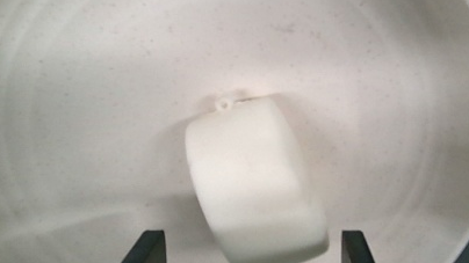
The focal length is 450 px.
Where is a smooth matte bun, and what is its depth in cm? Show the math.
Position in the image: (253, 197)
Edges: (201, 207), (304, 167)
Span in the image = sqrt((304 - 201)**2 + (207 - 167)**2) = 110 px
True span ~ 3.5 cm
Distance = focal length * true span / span in the image = 450 * 3.5 / 110 = 14.3 cm
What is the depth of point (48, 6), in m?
0.147
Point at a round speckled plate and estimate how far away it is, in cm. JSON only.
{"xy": [50, 52], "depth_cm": 15.5}
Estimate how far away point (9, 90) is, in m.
0.157
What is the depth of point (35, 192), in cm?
17.5
